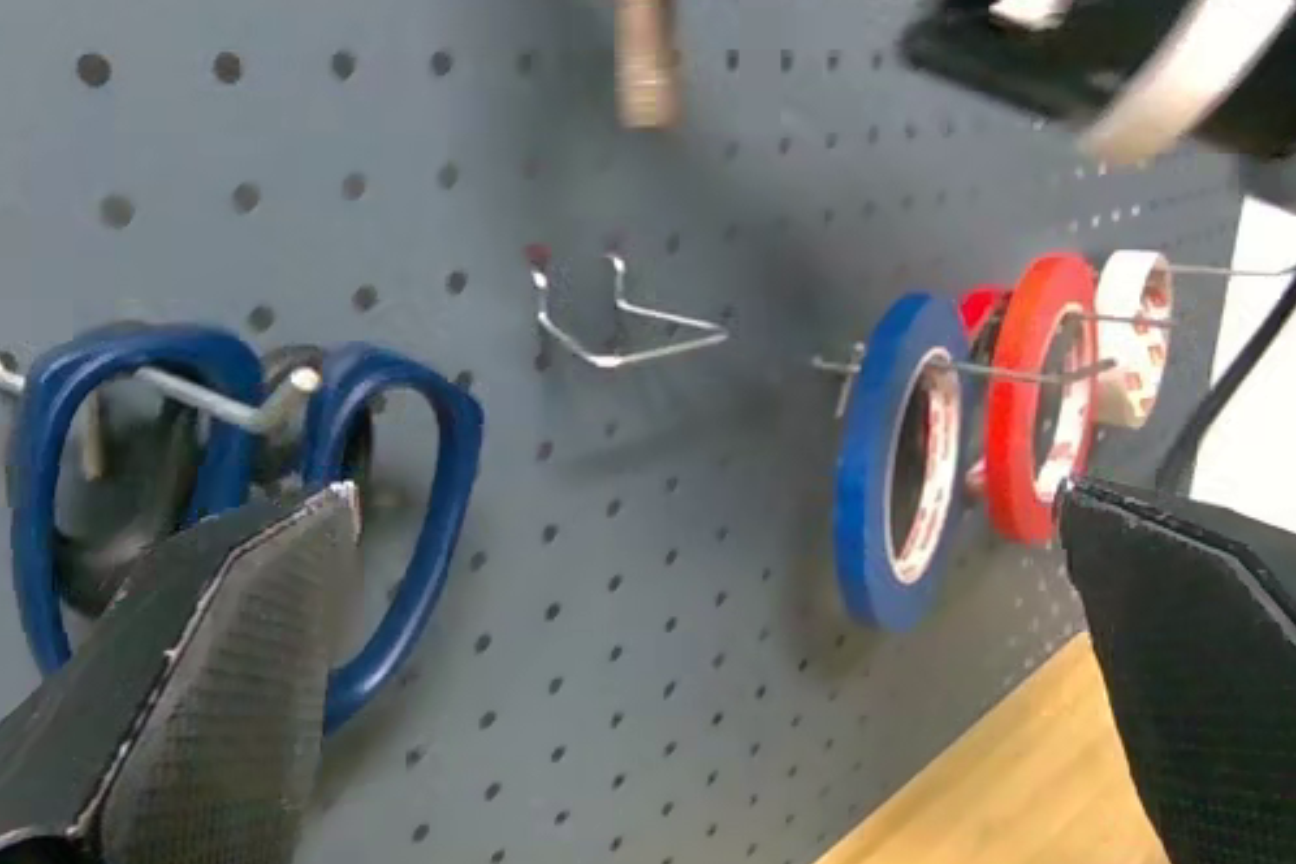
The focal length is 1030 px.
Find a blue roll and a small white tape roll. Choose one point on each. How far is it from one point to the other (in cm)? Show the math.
Blue roll: at (888, 579), depth ≈ 33.1 cm
Small white tape roll: at (1138, 292), depth ≈ 46.9 cm
Difference across the image ≈ 19.0 cm
Depth difference = 46.9 − 33.1 = 13.8 cm
Distance = √(difference across the image² + depth difference²) = √(19.0² + 13.8²) = 23.5 cm
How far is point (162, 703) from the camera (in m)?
0.066
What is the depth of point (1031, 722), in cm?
50.6
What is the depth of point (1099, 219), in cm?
45.7
